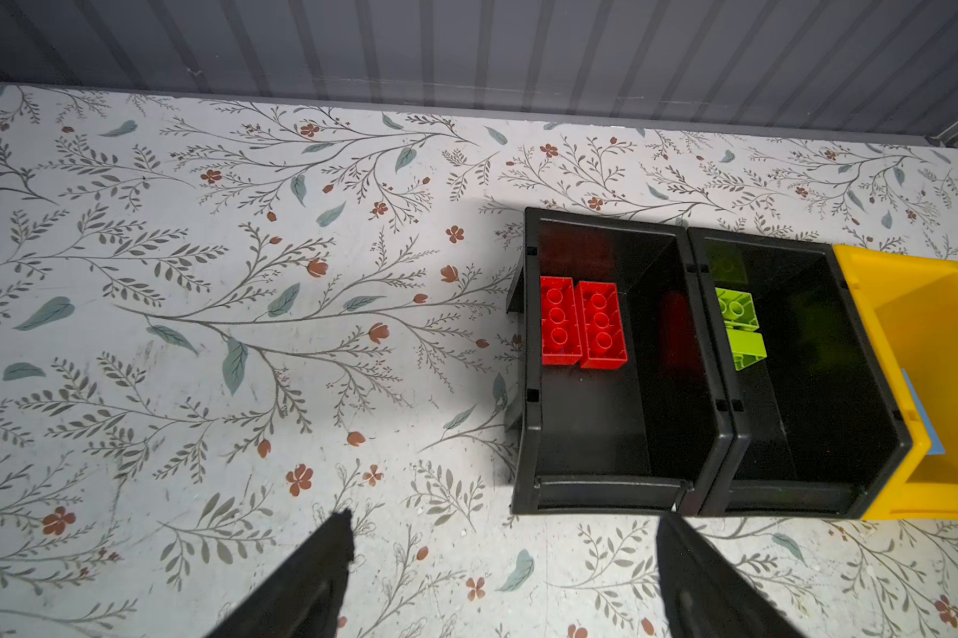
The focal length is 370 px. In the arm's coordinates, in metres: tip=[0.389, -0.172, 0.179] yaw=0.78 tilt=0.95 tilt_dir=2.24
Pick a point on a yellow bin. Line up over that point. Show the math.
Yellow bin: at (930, 323)
Going straight down, the gripper lands at: (464, 526)
Gap right in the image ~ 0.380 m
Gap up in the image ~ 0.138 m
Image right, in the arm's axes = (cos(yaw), sin(yaw)) = (cos(0.78), sin(0.78)) = (0.711, 0.703)
Image up, in the arm's axes = (-sin(yaw), cos(yaw)) = (-0.703, 0.711)
Move = gap right * image right + gap up * image up = 0.380 * (0.711, 0.703) + 0.138 * (-0.703, 0.711) = (0.173, 0.365) m
New position = tip + move = (0.389, -0.172) + (0.173, 0.365) = (0.562, 0.193) m
Length of the move = sqrt(0.173**2 + 0.365**2) = 0.404 m
Lined up already (within 0.02 m)? 0.404 >= 0.02, so no
